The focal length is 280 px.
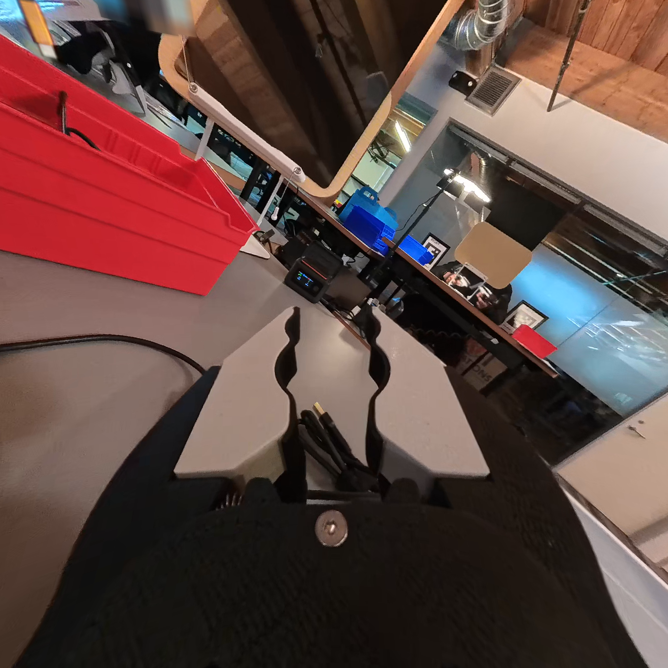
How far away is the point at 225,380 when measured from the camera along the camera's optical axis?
89mm

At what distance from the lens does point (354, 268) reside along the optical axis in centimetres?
267.8

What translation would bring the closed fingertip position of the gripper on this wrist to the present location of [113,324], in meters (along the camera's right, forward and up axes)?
(-0.171, 0.065, -0.006)

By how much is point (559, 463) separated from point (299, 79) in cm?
430.5

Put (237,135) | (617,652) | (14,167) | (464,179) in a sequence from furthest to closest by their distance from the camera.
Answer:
1. (464,179)
2. (237,135)
3. (14,167)
4. (617,652)

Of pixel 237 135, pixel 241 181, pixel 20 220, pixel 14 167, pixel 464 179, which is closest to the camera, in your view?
pixel 14 167

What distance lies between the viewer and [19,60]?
0.264m

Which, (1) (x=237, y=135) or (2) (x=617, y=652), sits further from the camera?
(1) (x=237, y=135)

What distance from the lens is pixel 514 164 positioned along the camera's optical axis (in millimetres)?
3321

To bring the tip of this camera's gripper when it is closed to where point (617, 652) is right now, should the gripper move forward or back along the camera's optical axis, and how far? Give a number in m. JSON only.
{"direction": "back", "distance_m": 0.113}

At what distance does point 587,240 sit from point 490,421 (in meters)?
4.166

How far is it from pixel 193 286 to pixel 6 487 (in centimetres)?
21.8

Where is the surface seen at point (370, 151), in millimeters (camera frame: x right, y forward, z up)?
(544, 4235, 2758)

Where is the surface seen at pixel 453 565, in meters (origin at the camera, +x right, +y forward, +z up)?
(0.019, 0.046, -0.038)

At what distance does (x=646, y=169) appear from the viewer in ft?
9.028

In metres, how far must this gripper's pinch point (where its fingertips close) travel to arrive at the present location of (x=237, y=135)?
0.476

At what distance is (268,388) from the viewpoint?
0.281 feet

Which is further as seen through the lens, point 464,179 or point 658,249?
point 658,249

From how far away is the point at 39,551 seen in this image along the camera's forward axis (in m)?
0.112

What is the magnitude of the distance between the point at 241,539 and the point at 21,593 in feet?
0.416

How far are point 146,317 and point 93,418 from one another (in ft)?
0.357

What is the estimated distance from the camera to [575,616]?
0.041 meters

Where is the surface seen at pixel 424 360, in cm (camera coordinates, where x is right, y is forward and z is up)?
(3.1, 9.7, -0.9)

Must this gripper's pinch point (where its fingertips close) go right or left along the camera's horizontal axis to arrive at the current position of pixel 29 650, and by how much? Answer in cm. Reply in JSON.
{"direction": "left", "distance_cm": 4.5}

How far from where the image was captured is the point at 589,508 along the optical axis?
3.034 meters

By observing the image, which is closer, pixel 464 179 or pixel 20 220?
pixel 20 220

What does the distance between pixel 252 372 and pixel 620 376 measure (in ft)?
14.022
